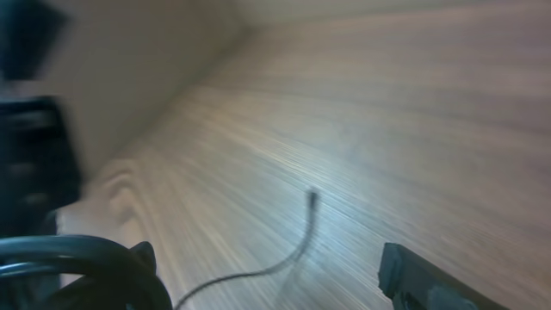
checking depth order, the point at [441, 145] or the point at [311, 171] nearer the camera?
The point at [441, 145].

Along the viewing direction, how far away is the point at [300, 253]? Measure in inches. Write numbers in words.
Thirteen inches.

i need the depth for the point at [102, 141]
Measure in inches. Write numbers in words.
Thirty inches.

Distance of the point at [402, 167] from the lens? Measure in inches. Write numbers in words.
Thirteen inches.

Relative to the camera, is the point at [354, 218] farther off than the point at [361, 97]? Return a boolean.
False

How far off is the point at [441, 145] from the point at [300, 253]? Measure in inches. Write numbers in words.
Eight inches.

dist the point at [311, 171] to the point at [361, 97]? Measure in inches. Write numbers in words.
Six inches.

